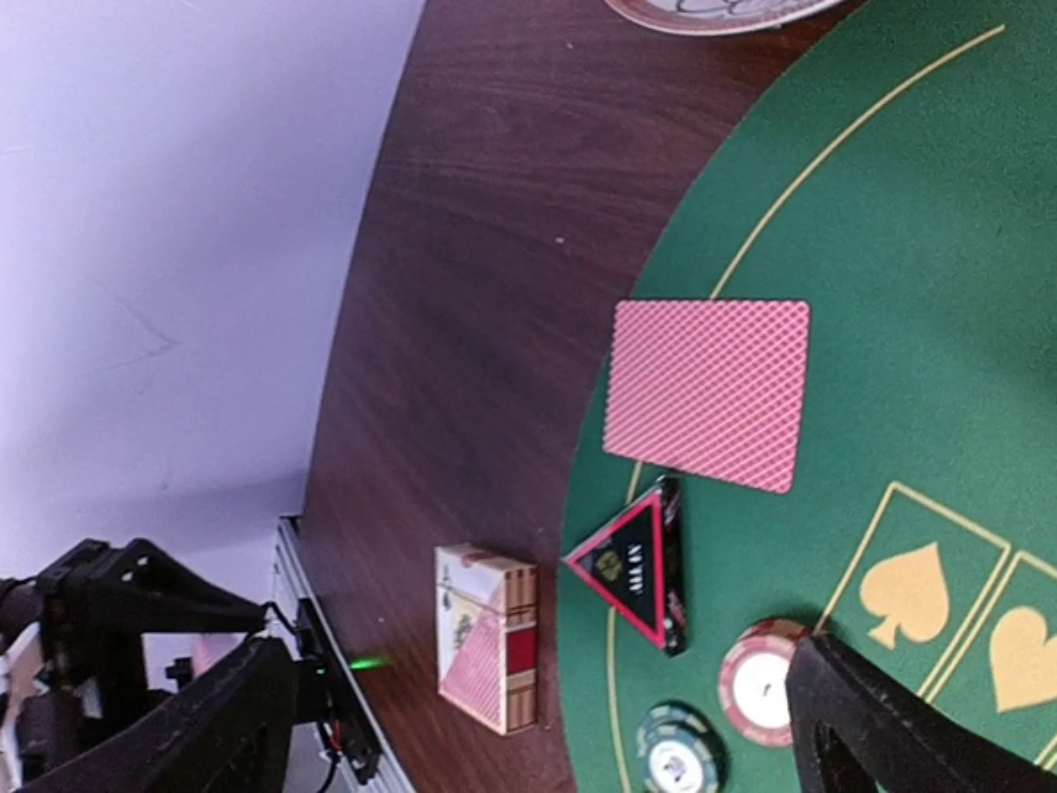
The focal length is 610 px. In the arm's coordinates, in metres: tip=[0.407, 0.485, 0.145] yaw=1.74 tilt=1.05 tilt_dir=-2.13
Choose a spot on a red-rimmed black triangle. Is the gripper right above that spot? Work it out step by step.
Red-rimmed black triangle: pixel (627, 561)
Going straight down, the gripper lands at: (846, 577)
Offset right in the picture ≈ -0.086 m
Offset up in the picture ≈ 0.003 m
Picture right, in the arm's axes = (cos(yaw), sin(yaw)) = (cos(1.74), sin(1.74)) = (-0.168, 0.986)
Picture up, in the arm's axes = (-sin(yaw), cos(yaw)) = (-0.986, -0.168)
Move = offset right × picture right + offset up × picture up = -0.086 × (-0.168, 0.986) + 0.003 × (-0.986, -0.168) = (0.011, -0.085) m
Goal = tip + move = (0.407, 0.485) + (0.011, -0.085) = (0.418, 0.400) m
Length of the move = √(0.011² + (-0.085)²) = 0.086 m
Lined up (within 0.02 m)? 0.086 ≥ 0.02, so no
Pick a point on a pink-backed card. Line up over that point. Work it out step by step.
Pink-backed card: pixel (707, 372)
Going straight down, the gripper lands at: (846, 577)
Offset right in the picture ≈ -0.050 m
Offset up in the picture ≈ 0.072 m
Picture right, in the arm's axes = (cos(yaw), sin(yaw)) = (cos(1.74), sin(1.74)) = (-0.168, 0.986)
Picture up, in the arm's axes = (-sin(yaw), cos(yaw)) = (-0.986, -0.168)
Move = offset right × picture right + offset up × picture up = -0.050 × (-0.168, 0.986) + 0.072 × (-0.986, -0.168) = (-0.063, -0.061) m
Goal = tip + move = (0.407, 0.485) + (-0.063, -0.061) = (0.344, 0.424) m
Length of the move = √((-0.063)² + (-0.061)²) = 0.088 m
Already lined up (within 0.02 m)? 0.088 ≥ 0.02, so no
